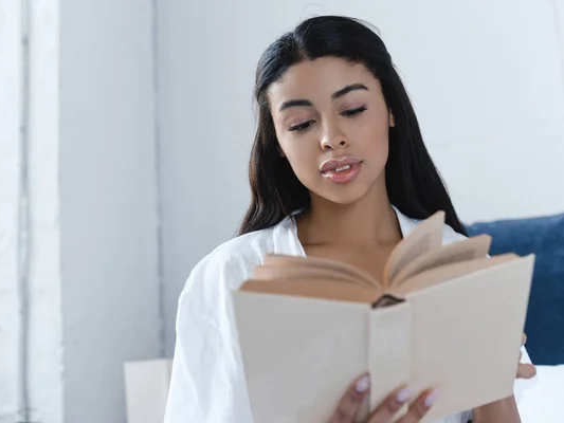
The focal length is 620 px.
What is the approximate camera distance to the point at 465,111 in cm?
159

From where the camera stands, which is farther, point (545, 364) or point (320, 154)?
point (545, 364)

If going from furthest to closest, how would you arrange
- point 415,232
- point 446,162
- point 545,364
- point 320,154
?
1. point 446,162
2. point 545,364
3. point 320,154
4. point 415,232

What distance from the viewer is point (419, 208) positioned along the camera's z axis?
112cm

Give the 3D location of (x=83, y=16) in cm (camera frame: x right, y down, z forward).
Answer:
(-64, -63, 199)

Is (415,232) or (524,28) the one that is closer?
(415,232)

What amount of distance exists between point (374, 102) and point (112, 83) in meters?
1.35

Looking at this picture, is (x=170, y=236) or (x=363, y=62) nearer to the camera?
(x=363, y=62)

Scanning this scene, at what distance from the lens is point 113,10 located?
2.13 metres

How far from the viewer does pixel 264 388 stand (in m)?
0.66

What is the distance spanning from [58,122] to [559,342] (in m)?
1.46

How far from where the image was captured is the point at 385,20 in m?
1.75

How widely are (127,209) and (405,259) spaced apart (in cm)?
155

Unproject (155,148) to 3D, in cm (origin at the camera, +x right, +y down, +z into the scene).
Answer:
(-46, -23, 223)

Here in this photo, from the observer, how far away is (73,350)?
1.80 meters

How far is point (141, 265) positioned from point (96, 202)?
0.94ft

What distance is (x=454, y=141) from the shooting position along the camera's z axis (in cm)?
160

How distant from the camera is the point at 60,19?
190cm

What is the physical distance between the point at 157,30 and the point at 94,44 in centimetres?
34

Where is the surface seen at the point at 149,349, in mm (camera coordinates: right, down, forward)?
(-449, 469, 2095)

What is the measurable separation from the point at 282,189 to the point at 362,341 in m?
0.54

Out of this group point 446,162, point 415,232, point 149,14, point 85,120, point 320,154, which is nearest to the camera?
point 415,232

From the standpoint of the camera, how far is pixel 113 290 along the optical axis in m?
1.98
